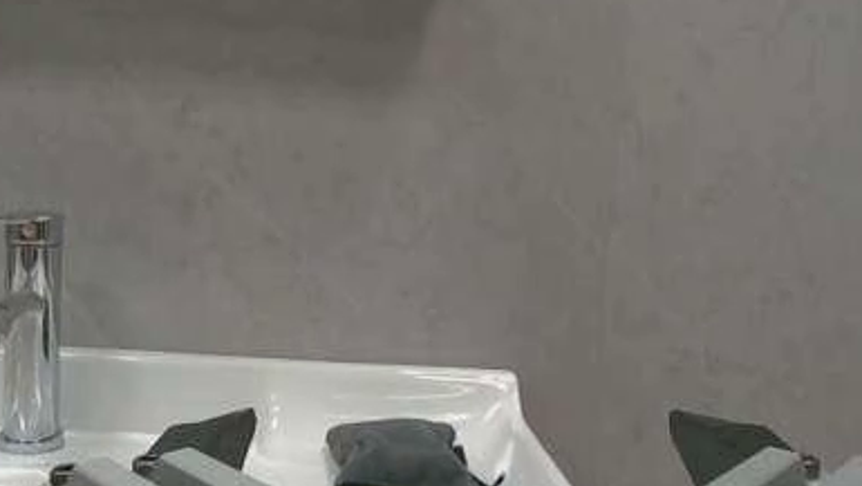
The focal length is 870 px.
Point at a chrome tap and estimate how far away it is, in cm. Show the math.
Position in the image: (21, 314)
Endpoints: (9, 451), (11, 216)
Span in pixels = √((11 - 9)² + (451 - 216)²) = 235 px
Physical span ≈ 18.7 cm
Depth = focal length · physical span / span in pixels = 870 · 18.7 / 235 = 69.2 cm
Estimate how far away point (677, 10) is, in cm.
77.9
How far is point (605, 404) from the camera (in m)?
0.793
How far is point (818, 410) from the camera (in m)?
0.807
